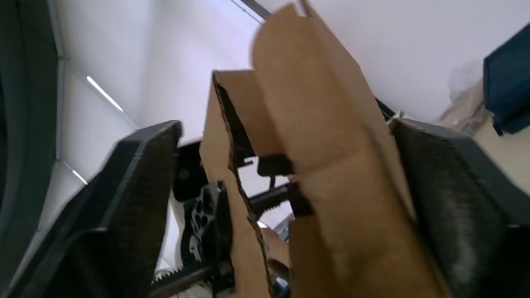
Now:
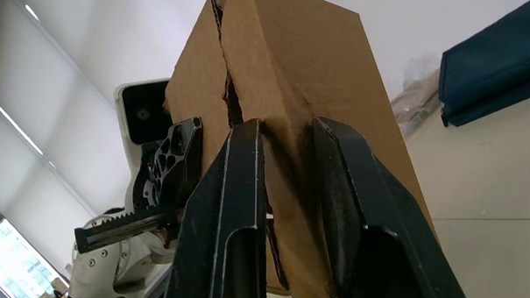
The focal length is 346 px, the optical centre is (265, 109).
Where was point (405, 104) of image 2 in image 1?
[453, 118]
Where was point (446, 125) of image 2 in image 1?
[500, 134]
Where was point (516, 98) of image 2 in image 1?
out of view
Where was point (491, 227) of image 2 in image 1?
out of view
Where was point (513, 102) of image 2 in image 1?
out of view
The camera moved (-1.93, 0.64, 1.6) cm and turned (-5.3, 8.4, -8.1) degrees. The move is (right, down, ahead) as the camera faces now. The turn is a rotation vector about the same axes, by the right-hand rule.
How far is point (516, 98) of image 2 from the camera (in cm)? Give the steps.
In image 1: out of view, so can't triangulate
Depth by eye: about 46.3 cm
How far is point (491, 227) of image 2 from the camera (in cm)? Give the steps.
In image 1: out of view, so can't triangulate
Depth by eye: about 30.8 cm
